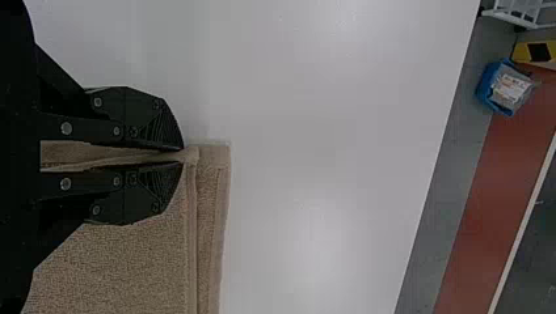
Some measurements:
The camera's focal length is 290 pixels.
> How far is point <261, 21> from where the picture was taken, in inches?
It's roughly 8.0 inches from the lens.
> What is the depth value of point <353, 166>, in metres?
It's about 0.279 metres away.
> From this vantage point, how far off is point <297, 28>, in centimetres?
It's roughly 21.7 centimetres from the lens.
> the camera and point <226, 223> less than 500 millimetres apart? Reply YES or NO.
YES
